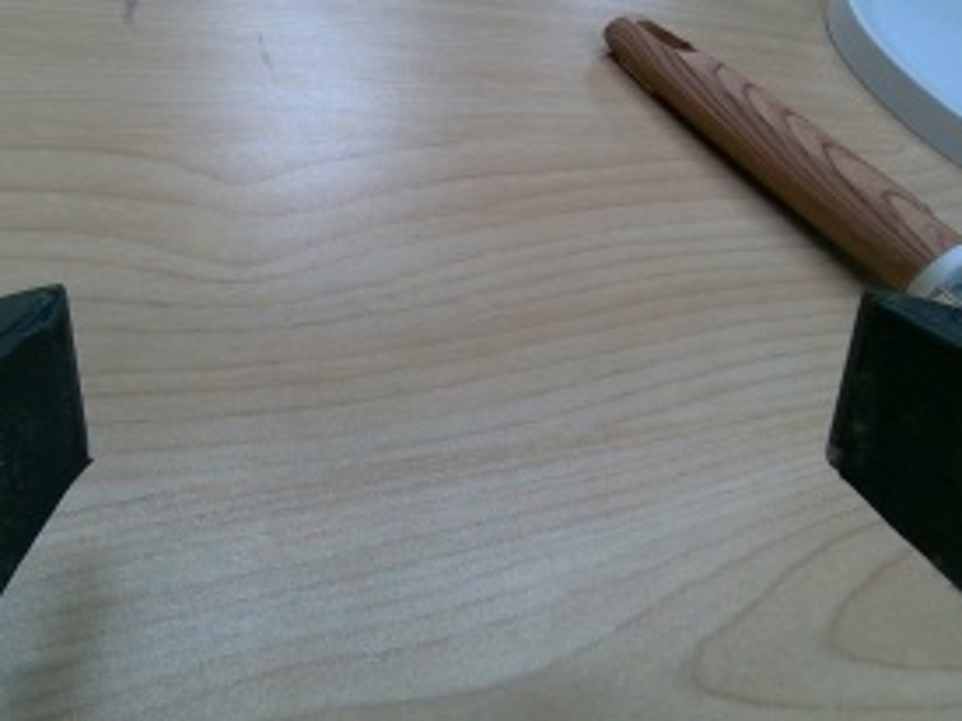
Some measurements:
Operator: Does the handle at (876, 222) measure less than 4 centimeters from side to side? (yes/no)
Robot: yes
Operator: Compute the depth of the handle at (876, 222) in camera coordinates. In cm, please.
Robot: The handle at (876, 222) sits 18.4 centimeters from the camera.
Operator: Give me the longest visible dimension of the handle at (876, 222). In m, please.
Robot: The physical length of the handle at (876, 222) comes to roughly 0.120 meters.
